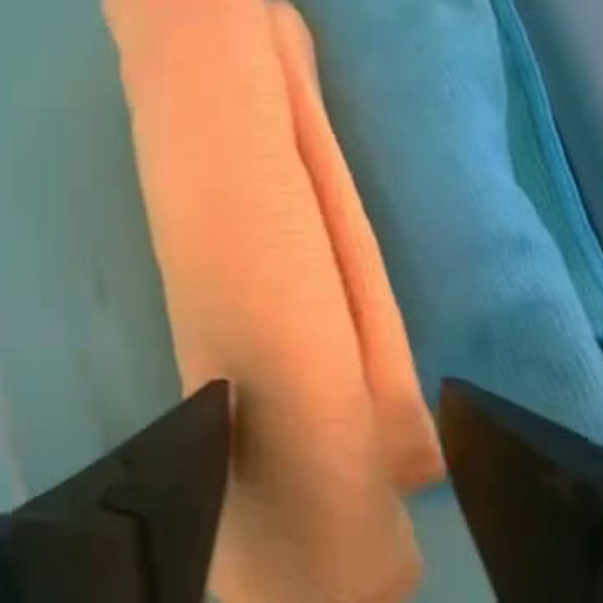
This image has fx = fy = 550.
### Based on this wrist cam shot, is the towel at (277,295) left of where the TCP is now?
Yep

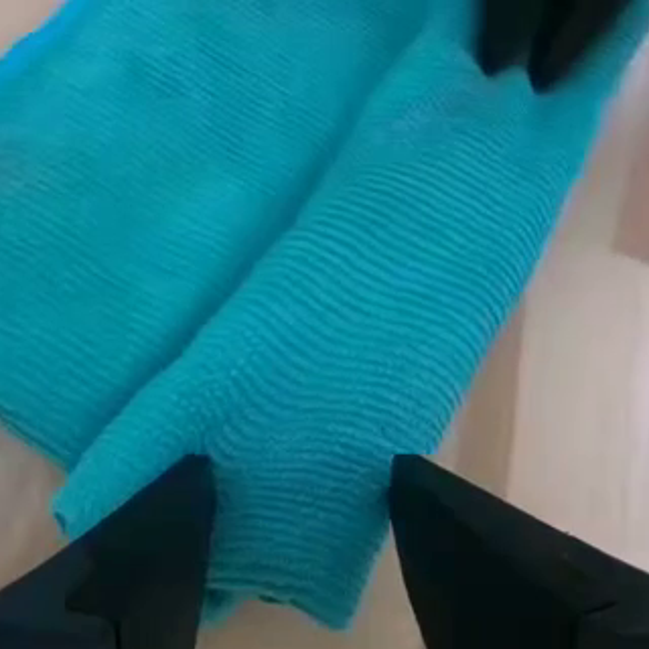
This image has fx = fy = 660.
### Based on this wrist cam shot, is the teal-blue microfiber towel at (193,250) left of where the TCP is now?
Yep

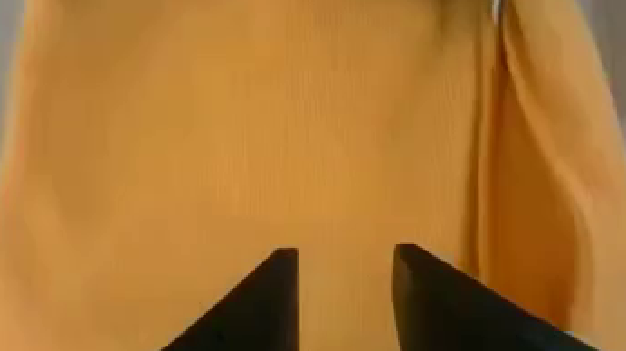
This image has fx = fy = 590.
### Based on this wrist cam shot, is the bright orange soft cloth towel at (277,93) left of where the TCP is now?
Yep

